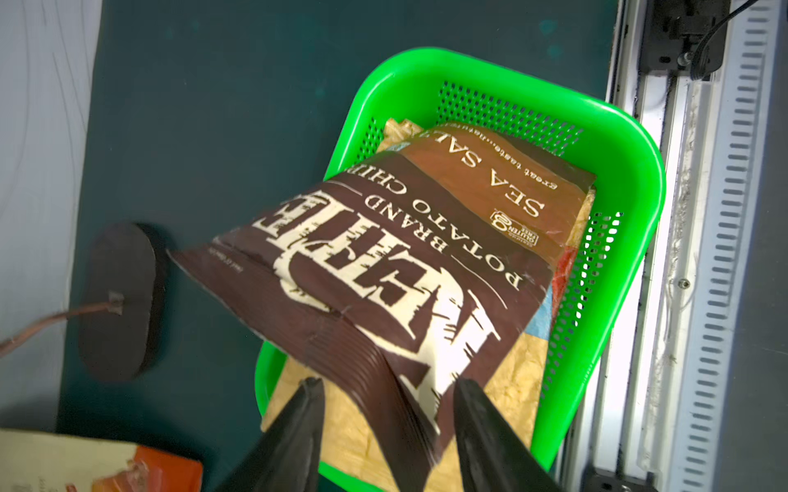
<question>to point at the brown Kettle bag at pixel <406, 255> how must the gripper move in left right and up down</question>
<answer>right 0.9 cm; up 1.1 cm</answer>
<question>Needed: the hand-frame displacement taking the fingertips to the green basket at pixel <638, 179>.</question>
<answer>right 19.5 cm; up 2.9 cm; forward 15.0 cm</answer>
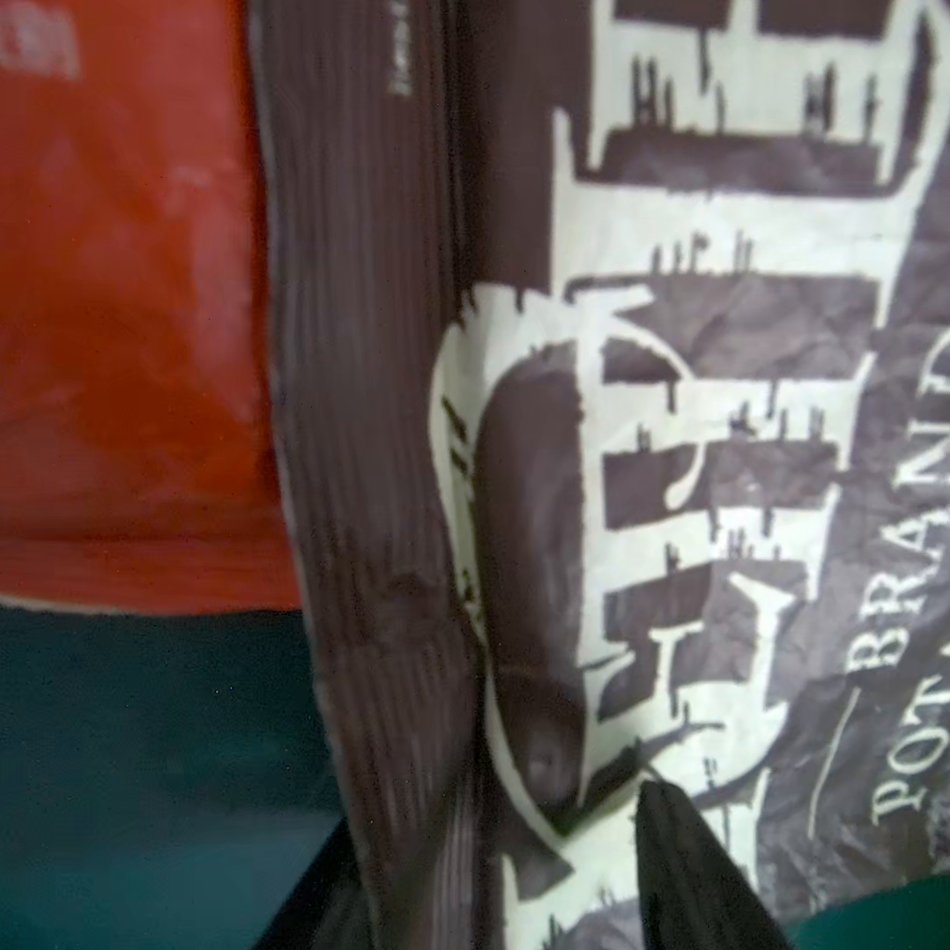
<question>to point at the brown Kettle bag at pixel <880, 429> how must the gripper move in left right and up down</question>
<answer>right 4.5 cm; up 5.9 cm</answer>
